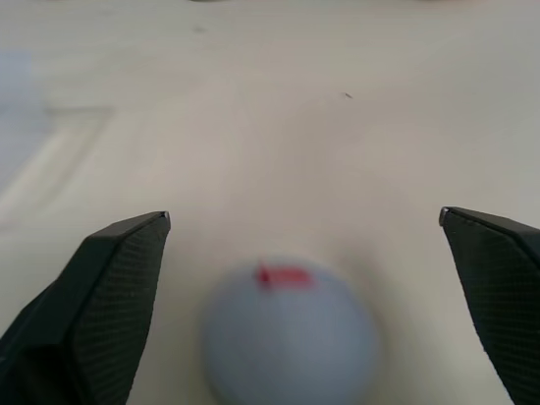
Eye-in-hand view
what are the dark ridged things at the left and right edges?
the gripper's fingers
Camera-to-surface at (341, 362) range? Report lengths in cm. Just the number.
11
Say the depth of the spot at (291, 346). Report lengths in cm. Just the number.
11
The surface at (313, 357) is how far from the camera? Report lengths in cm. Just the number.
11
What is the depth value of the surface at (251, 382)? Report lengths in cm. Just the number.
11
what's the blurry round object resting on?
a pale, whitish surface
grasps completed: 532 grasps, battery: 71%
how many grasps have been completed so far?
532 grasps have been completed.
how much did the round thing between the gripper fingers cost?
can't tell from the photo
